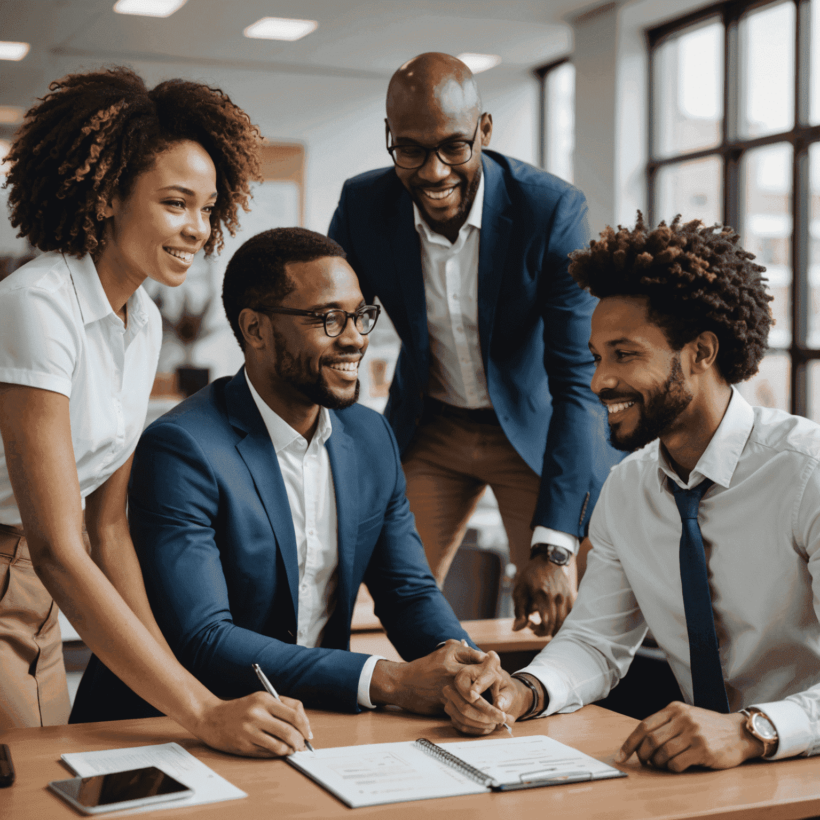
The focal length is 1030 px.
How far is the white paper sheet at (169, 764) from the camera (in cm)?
135.0
